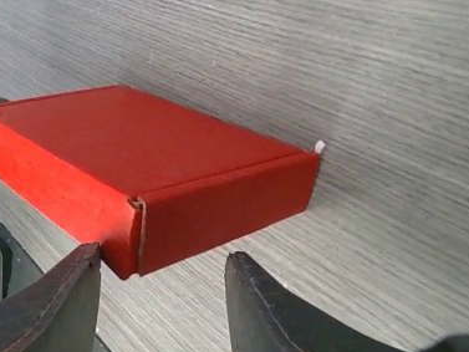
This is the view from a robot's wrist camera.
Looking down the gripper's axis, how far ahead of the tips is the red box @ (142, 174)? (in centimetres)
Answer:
1.8
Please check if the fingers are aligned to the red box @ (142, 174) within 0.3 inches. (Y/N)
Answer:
N.
